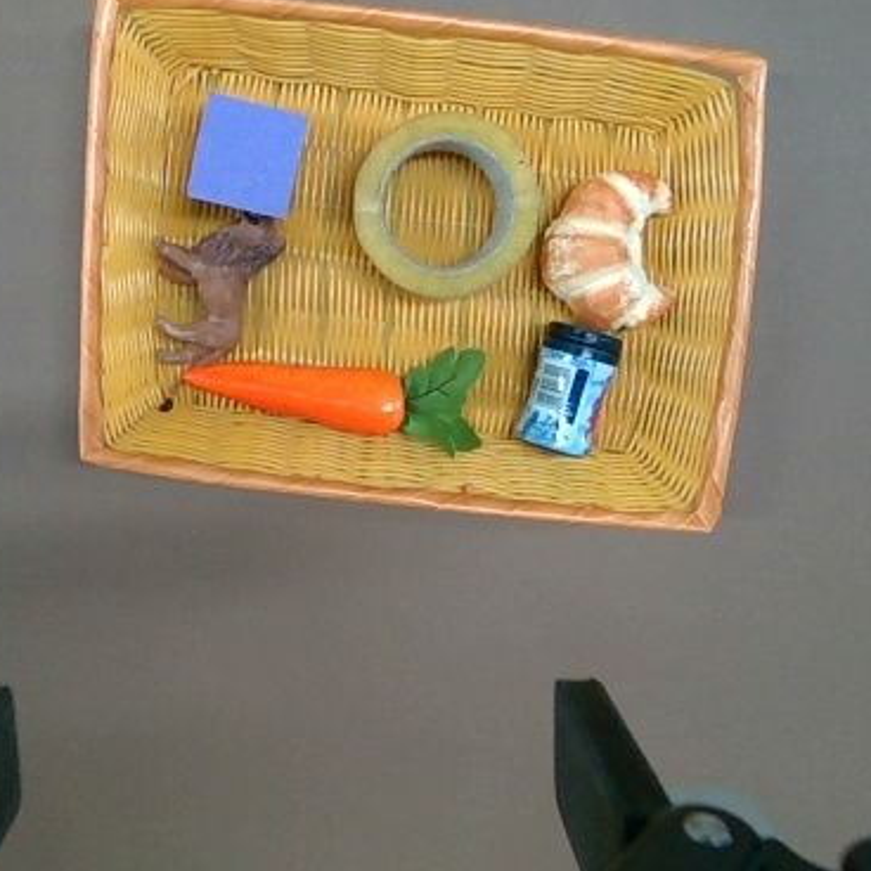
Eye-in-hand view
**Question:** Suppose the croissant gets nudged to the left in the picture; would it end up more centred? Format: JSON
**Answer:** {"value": "yes"}

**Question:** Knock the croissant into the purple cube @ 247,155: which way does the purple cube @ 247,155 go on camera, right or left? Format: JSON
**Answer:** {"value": "left"}

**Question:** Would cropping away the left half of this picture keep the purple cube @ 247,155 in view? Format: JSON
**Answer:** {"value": "no"}

